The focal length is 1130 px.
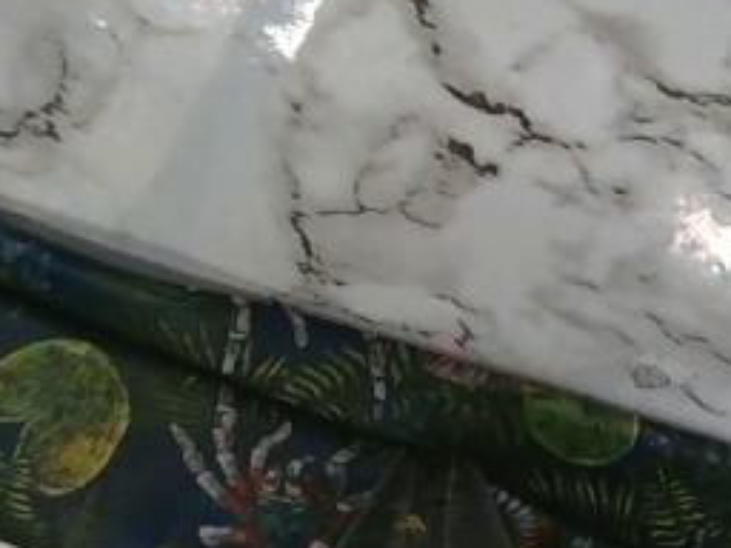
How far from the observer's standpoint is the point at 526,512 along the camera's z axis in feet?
0.484

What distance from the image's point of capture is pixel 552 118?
5.00 inches

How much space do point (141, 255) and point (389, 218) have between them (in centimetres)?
3.2

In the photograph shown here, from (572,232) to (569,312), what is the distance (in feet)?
0.036

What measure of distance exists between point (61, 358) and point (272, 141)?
0.040 metres

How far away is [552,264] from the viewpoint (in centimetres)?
13.6

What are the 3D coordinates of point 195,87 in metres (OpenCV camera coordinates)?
(-0.019, -0.021, 0.131)

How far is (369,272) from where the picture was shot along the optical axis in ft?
0.458

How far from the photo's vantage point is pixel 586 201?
13.1 centimetres

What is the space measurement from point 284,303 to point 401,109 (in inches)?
1.17

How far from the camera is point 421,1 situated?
123 millimetres

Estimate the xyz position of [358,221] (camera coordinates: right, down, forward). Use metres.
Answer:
(-0.001, -0.006, 0.137)

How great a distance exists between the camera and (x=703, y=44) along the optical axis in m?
0.121

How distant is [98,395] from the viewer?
0.147 m

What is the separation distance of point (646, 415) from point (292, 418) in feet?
0.151

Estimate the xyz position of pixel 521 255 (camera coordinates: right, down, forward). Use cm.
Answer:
(1.9, -0.2, 13.6)

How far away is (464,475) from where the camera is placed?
0.139 metres
